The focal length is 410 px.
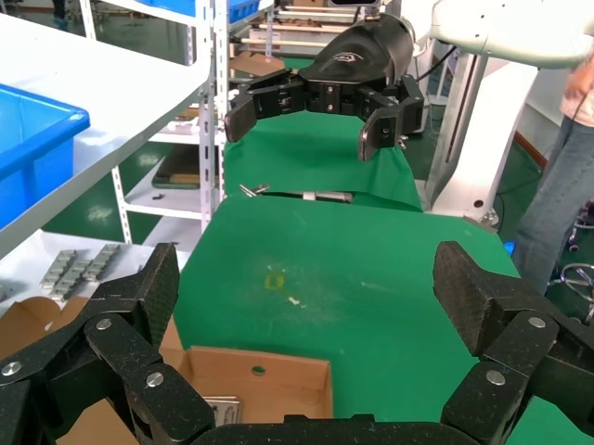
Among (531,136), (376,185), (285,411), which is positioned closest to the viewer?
(285,411)

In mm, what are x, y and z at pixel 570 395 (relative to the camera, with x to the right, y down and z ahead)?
(68, 43, 102)

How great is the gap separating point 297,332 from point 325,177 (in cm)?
79.7

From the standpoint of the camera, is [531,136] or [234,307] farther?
[531,136]

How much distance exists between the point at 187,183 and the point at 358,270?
1222 millimetres

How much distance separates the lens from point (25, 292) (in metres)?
0.74

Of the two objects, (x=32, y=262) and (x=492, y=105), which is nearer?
(x=32, y=262)

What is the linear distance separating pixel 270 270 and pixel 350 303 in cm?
14.6

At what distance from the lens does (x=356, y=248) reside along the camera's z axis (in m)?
0.76

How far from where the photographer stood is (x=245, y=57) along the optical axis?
1.84m

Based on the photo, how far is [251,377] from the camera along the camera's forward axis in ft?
1.64

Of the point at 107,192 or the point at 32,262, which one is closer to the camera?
the point at 32,262

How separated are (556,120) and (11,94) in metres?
3.46

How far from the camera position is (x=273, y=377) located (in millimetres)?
497

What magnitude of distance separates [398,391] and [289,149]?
36.02 inches

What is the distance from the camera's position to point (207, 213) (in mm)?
918

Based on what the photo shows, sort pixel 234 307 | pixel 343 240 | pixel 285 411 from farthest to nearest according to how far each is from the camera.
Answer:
pixel 343 240 > pixel 234 307 > pixel 285 411

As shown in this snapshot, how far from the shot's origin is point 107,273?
808 mm

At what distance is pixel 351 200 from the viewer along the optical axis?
1.25m

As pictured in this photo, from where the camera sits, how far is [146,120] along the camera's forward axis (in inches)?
19.60

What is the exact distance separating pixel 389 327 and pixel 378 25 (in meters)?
0.41

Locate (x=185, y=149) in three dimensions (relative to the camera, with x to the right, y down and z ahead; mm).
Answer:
(-569, -370, 2028)

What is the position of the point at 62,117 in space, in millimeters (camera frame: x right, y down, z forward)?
(-210, -95, 352)
